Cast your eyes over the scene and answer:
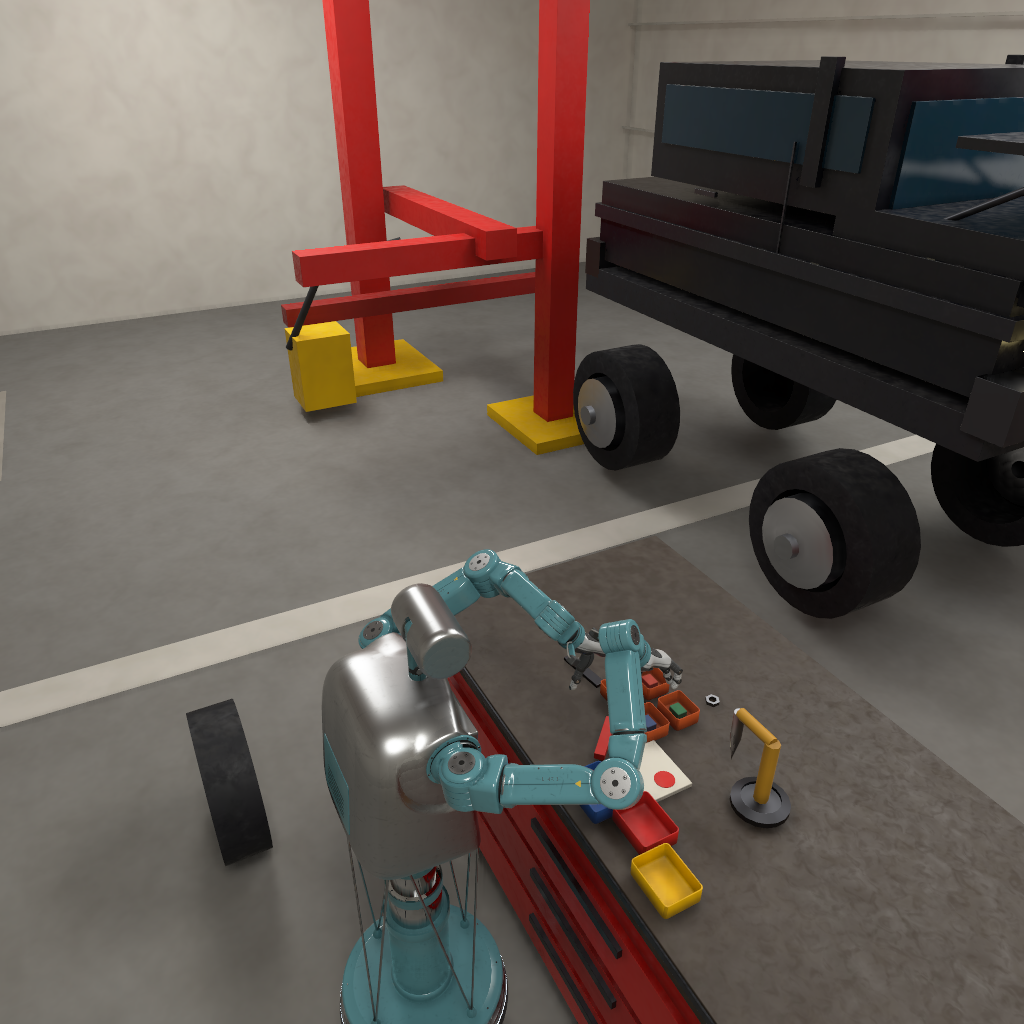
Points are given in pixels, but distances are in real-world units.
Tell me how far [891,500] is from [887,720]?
1.62 meters

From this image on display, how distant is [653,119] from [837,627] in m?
7.79

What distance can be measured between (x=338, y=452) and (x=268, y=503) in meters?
0.80

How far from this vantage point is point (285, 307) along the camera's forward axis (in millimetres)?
6212

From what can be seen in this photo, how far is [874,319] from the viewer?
11.281 ft

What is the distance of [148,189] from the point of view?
317.34 inches

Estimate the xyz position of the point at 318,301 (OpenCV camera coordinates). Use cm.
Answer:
(-151.8, -165.1, 635.6)

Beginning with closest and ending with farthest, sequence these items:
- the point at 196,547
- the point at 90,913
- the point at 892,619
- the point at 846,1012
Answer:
the point at 846,1012, the point at 90,913, the point at 892,619, the point at 196,547

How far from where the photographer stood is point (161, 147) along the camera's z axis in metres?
7.95

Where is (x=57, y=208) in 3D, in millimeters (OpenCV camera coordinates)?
(-4364, -2914, 7781)

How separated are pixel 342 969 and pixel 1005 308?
3202mm

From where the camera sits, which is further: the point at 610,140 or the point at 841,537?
the point at 610,140

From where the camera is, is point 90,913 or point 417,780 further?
point 90,913

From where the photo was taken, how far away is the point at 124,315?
8.47m

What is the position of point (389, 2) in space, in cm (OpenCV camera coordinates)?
(-125.6, -522.4, 830.8)

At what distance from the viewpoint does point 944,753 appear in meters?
3.32

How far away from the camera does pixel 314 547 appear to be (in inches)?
183.94

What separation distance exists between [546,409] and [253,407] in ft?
7.78

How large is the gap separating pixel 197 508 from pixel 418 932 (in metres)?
3.64

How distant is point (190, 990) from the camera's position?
2490 mm

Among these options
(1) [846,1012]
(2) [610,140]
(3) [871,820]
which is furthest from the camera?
(2) [610,140]

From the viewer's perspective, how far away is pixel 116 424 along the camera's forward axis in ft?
20.25
